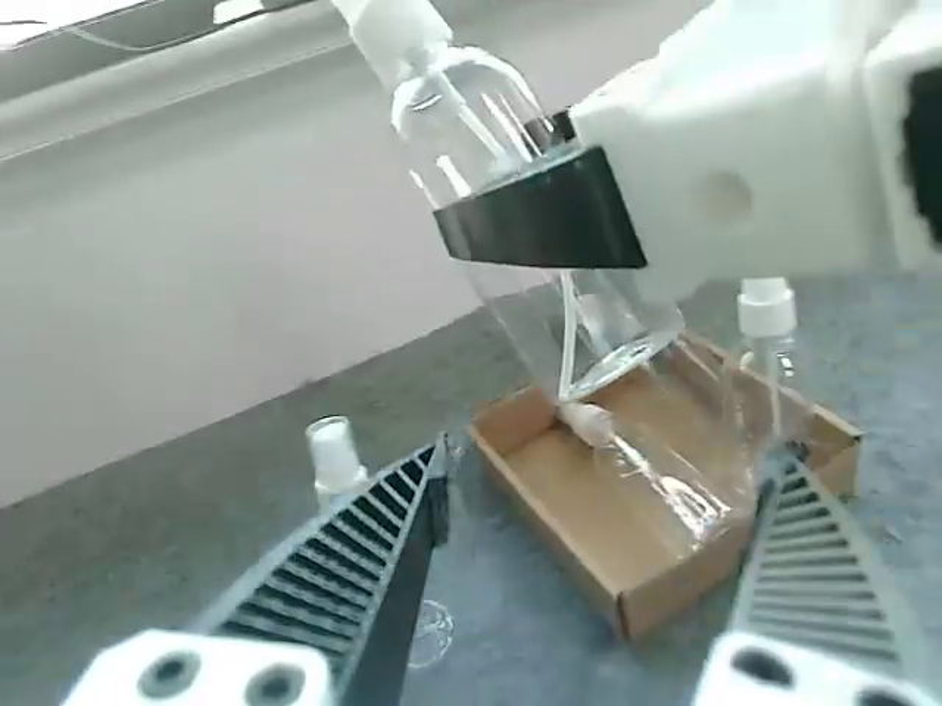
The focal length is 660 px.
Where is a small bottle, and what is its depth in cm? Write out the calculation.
Location: (334, 461)
Endpoints: (313, 465), (357, 451)
Span in the image = √((357 − 313)² + (465 − 451)²) = 46 px
True span ≈ 1.8 cm
Distance = focal length × true span ÷ span in the image = 660 × 1.8 ÷ 46 = 25.8 cm
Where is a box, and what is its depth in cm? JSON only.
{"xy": [707, 581], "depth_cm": 31.8}
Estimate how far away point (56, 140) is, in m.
0.424
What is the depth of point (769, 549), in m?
0.090
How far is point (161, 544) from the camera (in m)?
0.445
